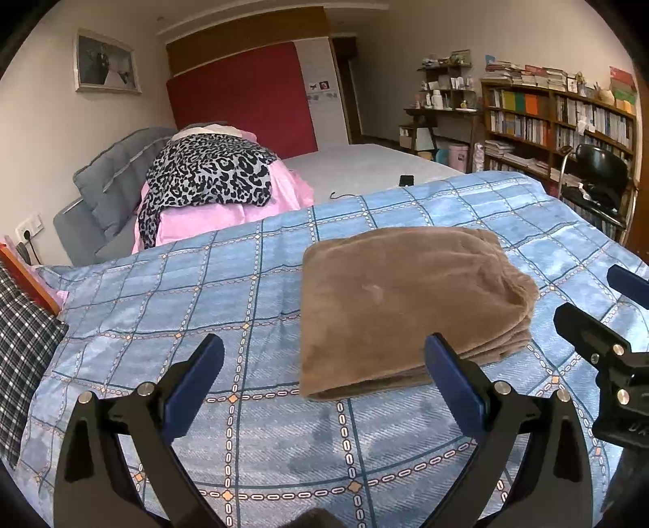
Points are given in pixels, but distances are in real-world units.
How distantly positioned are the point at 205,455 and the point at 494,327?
352mm

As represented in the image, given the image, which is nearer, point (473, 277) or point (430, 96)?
point (473, 277)

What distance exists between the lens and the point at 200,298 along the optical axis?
0.445 meters

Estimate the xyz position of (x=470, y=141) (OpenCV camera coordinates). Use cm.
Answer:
(173.2, -145.4, 226.2)

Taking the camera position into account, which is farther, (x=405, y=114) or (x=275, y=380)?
(x=405, y=114)

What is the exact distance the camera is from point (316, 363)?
236 millimetres

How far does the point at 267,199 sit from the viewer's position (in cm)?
94.5

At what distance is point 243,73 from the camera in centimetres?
246.0

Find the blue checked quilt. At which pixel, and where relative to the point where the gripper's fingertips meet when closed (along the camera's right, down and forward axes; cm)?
(203, 284), offset (-24.8, 0.3, 34.8)

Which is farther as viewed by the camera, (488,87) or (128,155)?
(488,87)

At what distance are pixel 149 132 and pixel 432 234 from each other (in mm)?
2207

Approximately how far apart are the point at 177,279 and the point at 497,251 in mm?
616

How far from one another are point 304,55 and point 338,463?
13.522ft

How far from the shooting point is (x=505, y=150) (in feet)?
5.647

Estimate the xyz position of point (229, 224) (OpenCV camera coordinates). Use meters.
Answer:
(-0.358, -0.165, 0.917)

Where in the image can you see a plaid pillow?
(24, 366)

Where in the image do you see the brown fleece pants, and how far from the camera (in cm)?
[409,309], 25.9 cm

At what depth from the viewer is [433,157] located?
2.923m

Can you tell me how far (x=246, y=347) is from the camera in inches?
13.20

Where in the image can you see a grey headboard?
(109, 175)

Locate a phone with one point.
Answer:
(405,180)

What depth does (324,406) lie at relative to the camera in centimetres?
24.8
